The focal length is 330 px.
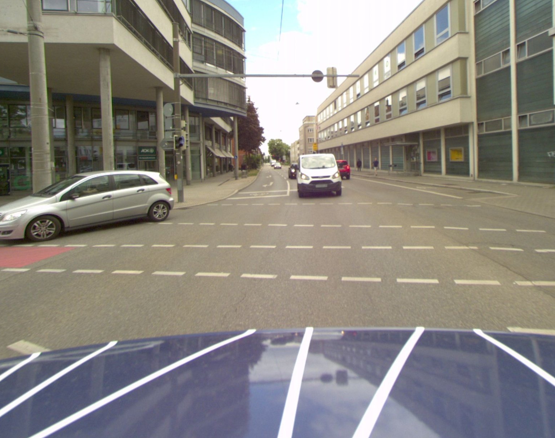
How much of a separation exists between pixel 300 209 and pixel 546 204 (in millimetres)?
8391

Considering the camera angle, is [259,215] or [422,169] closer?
[259,215]

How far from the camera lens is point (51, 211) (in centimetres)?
840

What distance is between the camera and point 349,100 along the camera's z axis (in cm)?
4412

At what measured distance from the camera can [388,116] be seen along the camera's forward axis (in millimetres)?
31278

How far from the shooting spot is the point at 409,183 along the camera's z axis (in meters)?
21.3

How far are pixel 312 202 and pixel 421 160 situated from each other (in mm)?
16553

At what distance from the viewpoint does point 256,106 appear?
5247 centimetres

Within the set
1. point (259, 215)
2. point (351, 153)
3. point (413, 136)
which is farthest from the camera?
point (351, 153)

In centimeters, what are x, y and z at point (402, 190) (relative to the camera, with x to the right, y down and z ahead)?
(672, -149, 1680)

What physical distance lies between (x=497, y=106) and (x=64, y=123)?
29586 mm

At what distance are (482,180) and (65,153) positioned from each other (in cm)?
2915

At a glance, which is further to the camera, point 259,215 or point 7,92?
point 7,92

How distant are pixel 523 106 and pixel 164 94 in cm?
2251

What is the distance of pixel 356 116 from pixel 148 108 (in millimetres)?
25421

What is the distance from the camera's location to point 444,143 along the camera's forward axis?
21930mm

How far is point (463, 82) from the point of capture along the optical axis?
17.9 meters

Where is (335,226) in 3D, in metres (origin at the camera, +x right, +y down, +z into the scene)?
(1.59, 0.17, 8.68)

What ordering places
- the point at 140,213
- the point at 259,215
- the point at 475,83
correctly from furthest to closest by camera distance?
1. the point at 475,83
2. the point at 259,215
3. the point at 140,213

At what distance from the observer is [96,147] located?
27253 mm

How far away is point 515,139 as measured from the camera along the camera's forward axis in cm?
1526

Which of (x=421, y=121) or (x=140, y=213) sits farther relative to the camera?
(x=421, y=121)

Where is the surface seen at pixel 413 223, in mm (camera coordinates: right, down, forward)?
(3541, 127, 8254)
